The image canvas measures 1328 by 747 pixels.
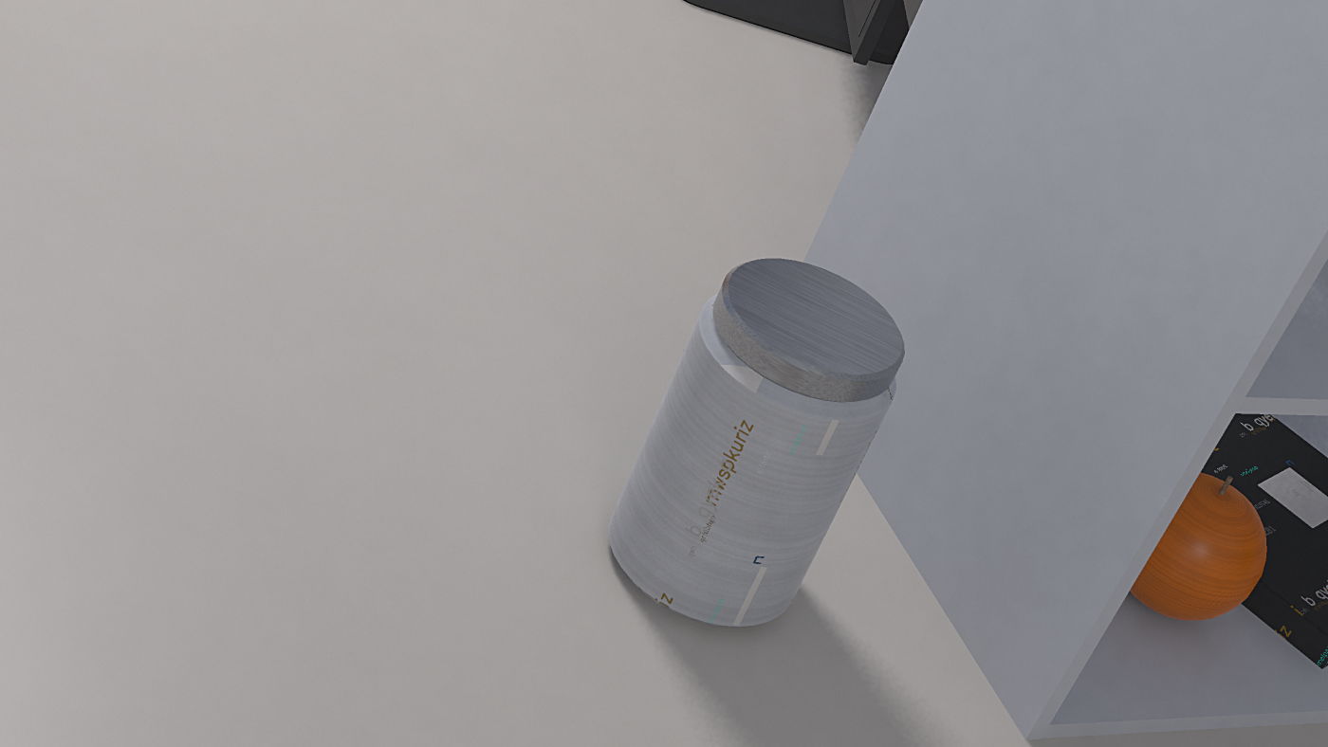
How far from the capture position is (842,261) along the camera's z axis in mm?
1269

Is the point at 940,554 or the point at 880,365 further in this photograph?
the point at 940,554

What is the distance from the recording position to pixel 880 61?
162.8 cm

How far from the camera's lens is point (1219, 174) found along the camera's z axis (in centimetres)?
103.3

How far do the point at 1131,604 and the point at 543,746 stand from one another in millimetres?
344

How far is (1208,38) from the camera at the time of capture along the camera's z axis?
104.1cm

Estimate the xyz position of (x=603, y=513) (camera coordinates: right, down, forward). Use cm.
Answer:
(-2.7, 6.3, 115.8)

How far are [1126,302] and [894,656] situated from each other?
19.4cm

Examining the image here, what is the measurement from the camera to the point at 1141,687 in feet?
3.867

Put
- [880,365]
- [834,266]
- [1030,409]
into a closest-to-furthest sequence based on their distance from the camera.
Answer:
[880,365]
[1030,409]
[834,266]

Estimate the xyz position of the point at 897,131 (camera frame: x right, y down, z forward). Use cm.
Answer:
(11.3, -11.7, 123.1)

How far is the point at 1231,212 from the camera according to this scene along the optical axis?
1026mm

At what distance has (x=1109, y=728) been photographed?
3.784 ft

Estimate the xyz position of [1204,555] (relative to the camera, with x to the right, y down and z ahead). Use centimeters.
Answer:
(25.1, 8.5, 118.9)

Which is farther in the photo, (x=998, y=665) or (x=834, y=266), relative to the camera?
(x=834, y=266)

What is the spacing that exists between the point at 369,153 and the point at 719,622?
0.361 meters

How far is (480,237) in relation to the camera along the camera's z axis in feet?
4.285

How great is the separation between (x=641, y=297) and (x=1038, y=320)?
254 millimetres

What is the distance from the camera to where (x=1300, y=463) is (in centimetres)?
135.8

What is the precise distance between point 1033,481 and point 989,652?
0.084 meters

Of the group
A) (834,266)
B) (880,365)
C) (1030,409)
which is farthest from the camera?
(834,266)

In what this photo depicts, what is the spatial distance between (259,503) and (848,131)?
22.66 inches
